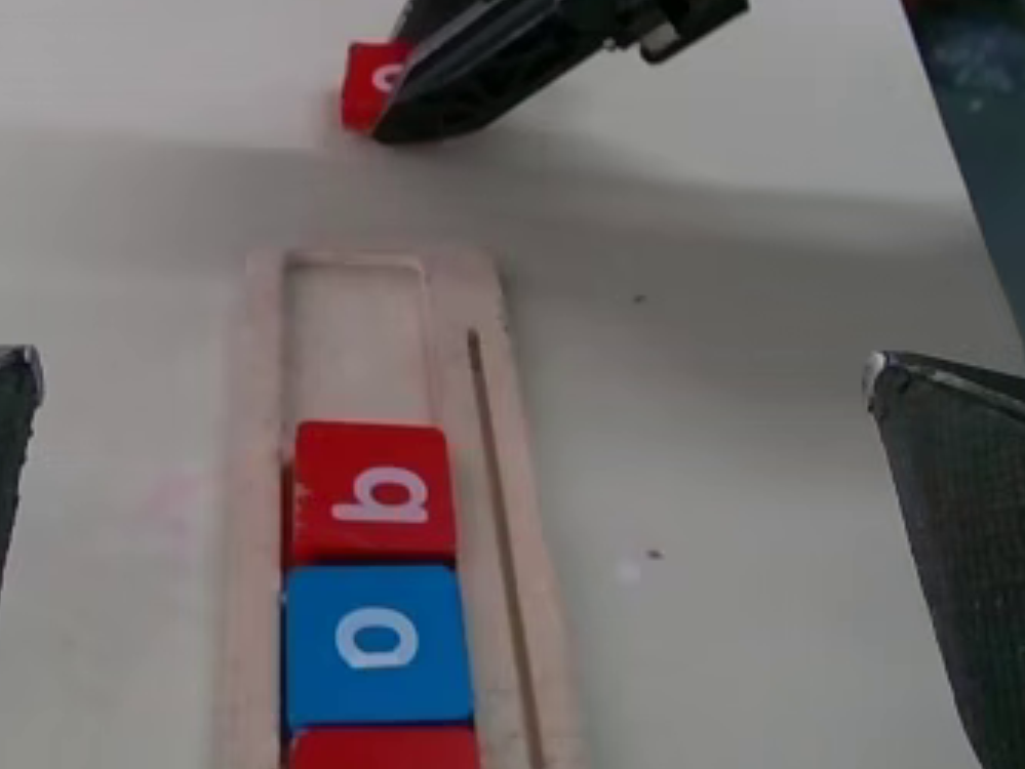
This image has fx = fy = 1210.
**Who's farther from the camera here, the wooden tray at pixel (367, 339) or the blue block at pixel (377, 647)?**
The wooden tray.

